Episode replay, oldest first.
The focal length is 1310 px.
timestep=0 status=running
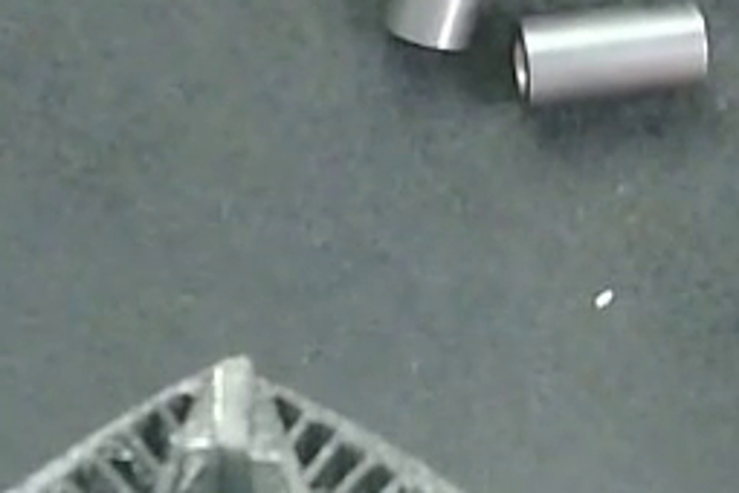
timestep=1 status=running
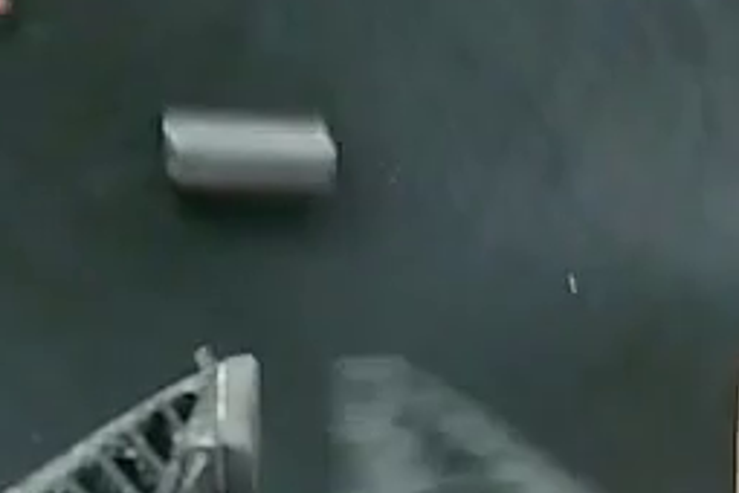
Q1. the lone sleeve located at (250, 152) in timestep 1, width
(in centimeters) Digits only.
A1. 1.8

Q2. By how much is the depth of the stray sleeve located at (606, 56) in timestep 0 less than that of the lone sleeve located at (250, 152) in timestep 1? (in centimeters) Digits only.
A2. 4.9

